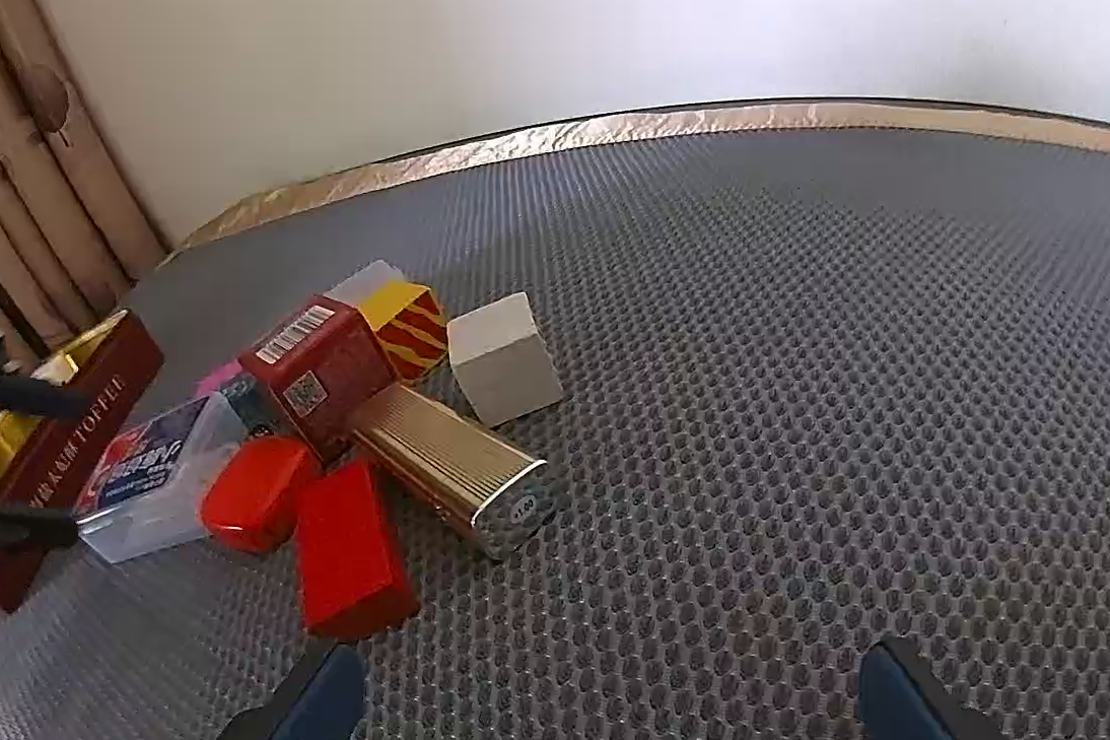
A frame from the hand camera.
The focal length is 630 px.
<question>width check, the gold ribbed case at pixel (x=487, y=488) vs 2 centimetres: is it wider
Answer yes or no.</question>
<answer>Yes</answer>
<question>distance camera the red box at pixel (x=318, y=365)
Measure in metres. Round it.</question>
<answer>0.22 metres.</answer>
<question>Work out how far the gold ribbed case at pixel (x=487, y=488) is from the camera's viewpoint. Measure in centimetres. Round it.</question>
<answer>Depth: 18 centimetres.</answer>
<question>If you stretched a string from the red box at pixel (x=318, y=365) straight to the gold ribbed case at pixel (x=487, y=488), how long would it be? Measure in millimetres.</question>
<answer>Estimated: 99 millimetres.</answer>
